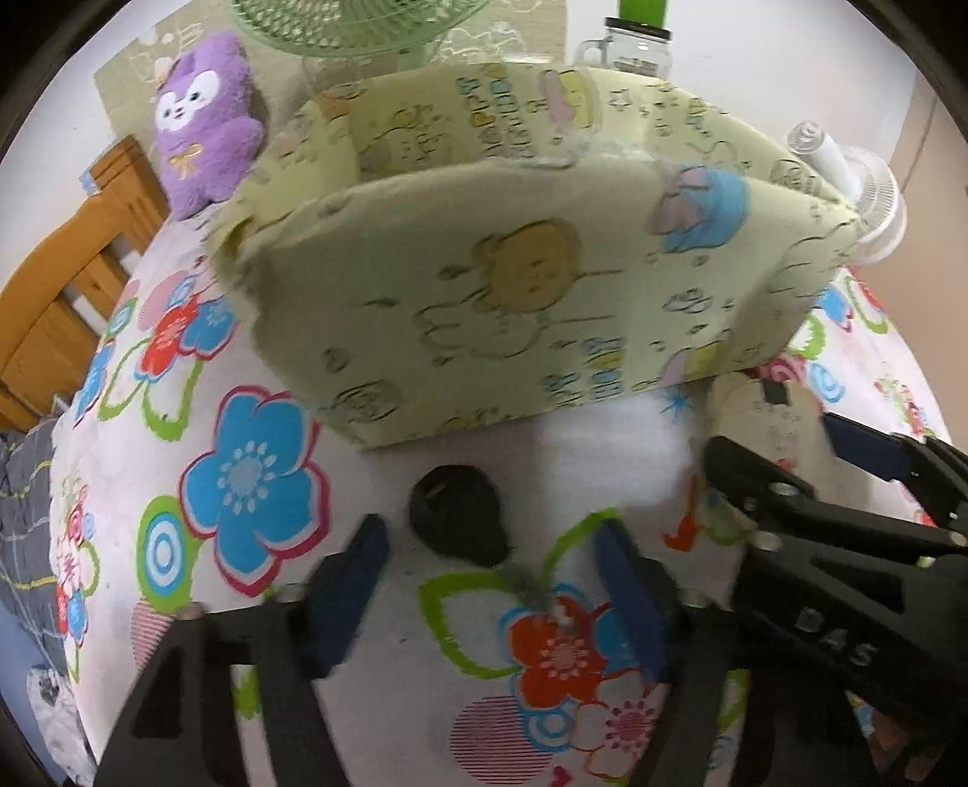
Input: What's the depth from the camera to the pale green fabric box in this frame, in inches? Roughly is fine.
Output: 3 inches.
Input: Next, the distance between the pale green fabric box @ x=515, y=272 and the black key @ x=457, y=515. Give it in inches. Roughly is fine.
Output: 3 inches.
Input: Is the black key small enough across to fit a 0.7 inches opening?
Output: No.
